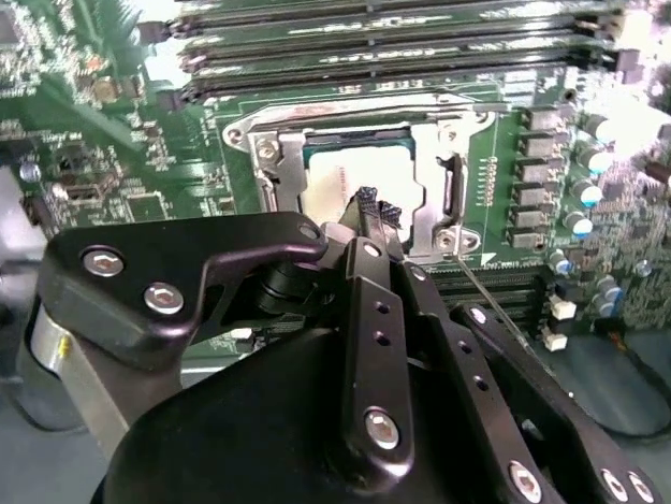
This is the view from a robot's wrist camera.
Prompt: How much distance lies between the point near [452, 187] and the spot at [552, 339], point to point?
Response: 9.1 cm

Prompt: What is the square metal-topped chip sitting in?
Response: a metal-framed socket

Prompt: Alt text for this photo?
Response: A black robotic hand reaches toward a processor socket on a green circuit board.

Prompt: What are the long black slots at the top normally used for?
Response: holding memory modules

